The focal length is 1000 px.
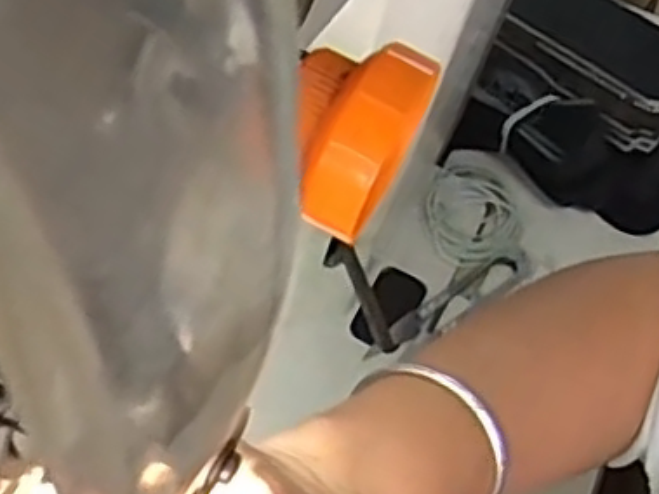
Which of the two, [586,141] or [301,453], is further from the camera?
[586,141]

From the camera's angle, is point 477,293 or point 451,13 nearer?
point 451,13

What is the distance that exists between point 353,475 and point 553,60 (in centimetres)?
40.0

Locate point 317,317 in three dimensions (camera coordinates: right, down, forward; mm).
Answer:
(-6, 36, 520)

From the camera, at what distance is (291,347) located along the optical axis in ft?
1.70

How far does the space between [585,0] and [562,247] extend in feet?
0.66

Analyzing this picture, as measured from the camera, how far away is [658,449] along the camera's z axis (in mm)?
393

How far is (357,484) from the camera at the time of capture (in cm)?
31.3

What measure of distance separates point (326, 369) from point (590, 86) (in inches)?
10.12

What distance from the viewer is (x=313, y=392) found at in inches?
20.46

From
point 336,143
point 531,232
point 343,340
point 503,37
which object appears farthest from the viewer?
point 503,37

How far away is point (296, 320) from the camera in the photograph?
0.52m

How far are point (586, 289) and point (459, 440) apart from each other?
0.11m

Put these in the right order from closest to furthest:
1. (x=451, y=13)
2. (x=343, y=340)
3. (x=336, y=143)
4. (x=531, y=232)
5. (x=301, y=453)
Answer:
(x=336, y=143)
(x=301, y=453)
(x=451, y=13)
(x=343, y=340)
(x=531, y=232)

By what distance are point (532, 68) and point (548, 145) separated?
0.224 feet

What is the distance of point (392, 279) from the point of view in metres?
0.56

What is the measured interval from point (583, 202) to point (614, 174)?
31 millimetres

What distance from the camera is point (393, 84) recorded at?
0.363 ft

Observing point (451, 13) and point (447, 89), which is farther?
point (447, 89)

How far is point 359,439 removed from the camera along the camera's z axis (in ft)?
1.06

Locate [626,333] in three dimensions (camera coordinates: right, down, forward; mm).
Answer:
(119, 35, 388)

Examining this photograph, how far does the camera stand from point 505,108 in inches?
24.22

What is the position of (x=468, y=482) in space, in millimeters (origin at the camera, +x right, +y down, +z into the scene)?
(47, 80, 336)
